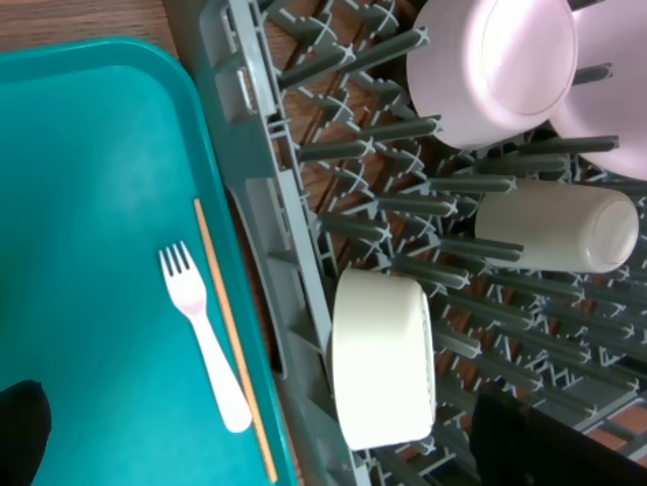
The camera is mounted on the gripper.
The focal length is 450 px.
Q1. If the white cup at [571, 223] gets towed away from the middle of the image, which side goes last, right or left?
1. right
2. left
A1. 2. left

Q2. Where should a robot be, left or right of the white cup, to push it away from the side edge of the picture it's nearest?
1. left
2. right
A2. 2. right

